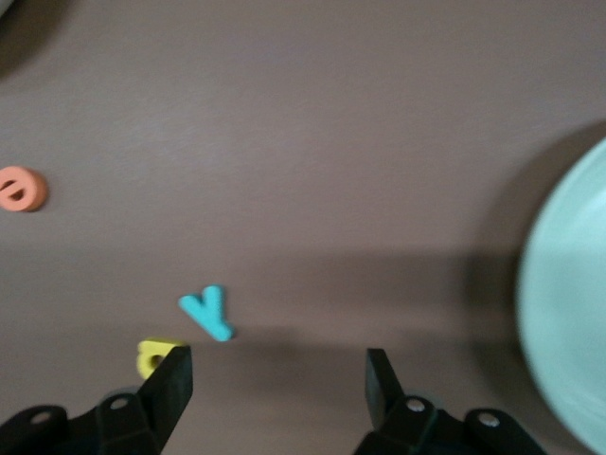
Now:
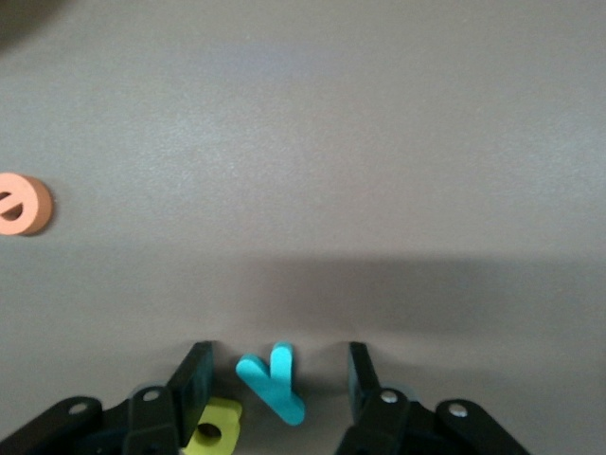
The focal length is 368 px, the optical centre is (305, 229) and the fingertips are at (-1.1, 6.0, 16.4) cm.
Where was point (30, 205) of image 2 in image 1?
[29, 190]
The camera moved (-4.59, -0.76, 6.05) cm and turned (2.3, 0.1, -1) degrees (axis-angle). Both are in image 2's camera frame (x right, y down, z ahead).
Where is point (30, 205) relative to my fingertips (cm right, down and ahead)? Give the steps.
In image 1: (29, 190)
Lens distortion: small
Without the rotation = (29, 190) rotated by (-2.3, -0.1, 1) degrees = (30, 200)
Parallax in y = 200 - 205 = -5 px, too small to triangulate
Estimated depth ≈ 15.2 cm
Right of the camera = (x - centre x) × depth / focal length = (30 - 305) × 15.2 / 368 = -11.4 cm
Down from the camera = (y - centre y) × depth / focal length = (205 - 229) × 15.2 / 368 = -1.0 cm
From the fingertips = (right, down, depth) - fingertips = (-11.4, -1.0, 15.2) - (-1.1, 6.0, 16.4) = (-10.3, -7.0, -1.2) cm
If I closed now, would that point be between the fingertips? no
